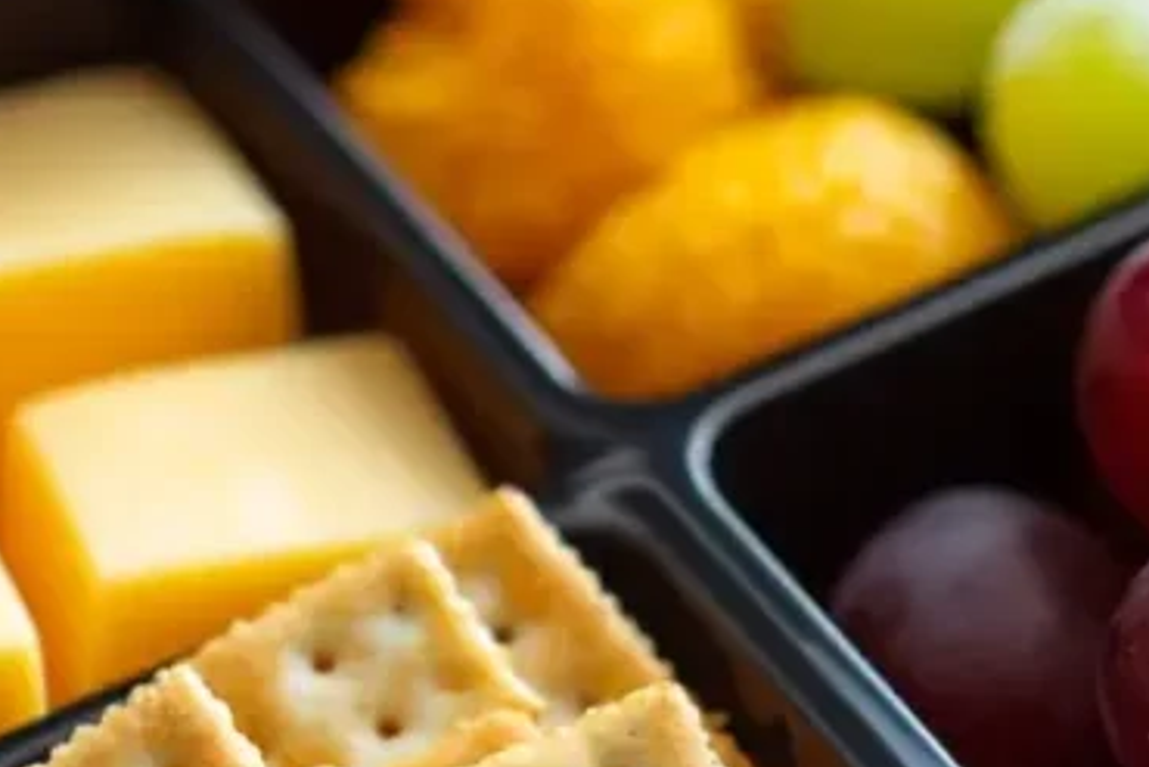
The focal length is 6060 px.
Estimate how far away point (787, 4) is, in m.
0.354
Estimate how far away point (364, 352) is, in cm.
33.4
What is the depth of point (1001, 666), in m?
0.313
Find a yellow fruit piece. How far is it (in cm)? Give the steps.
Position in the image: (768, 243)
Opposite edges: (544, 327), (970, 163)
Size in pixels = sqrt((970 - 544)^2 + (327 - 163)^2) = 456 px
Actual size ≈ 2.5 cm
Depth = focal length * actual size / size in pixels = 6060 * 2.5 / 456 = 33.2 cm
